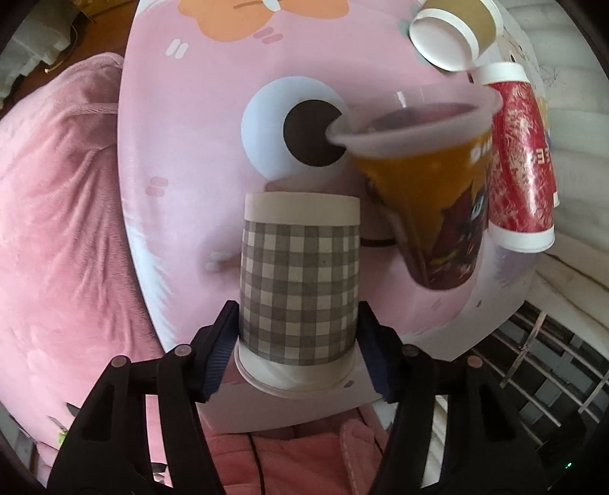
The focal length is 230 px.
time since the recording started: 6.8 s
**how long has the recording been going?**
6.8 s

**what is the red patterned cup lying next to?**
the orange-brown plastic cup

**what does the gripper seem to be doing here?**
picking up or placing a cup

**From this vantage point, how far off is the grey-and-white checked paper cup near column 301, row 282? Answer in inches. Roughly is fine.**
The grey-and-white checked paper cup near column 301, row 282 sits about 4 inches away.

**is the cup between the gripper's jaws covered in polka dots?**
no, it has a checked pattern

